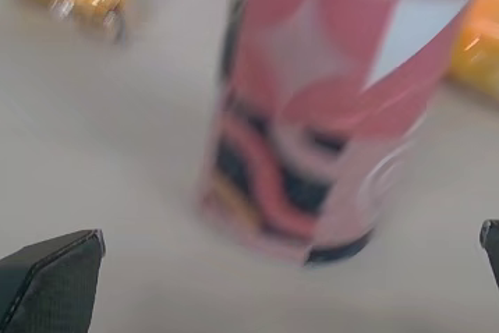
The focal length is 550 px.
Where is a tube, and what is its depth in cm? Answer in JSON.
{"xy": [347, 68], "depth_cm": 14.4}
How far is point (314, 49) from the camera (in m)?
0.14
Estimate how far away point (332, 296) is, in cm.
16.3
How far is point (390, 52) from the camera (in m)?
0.14
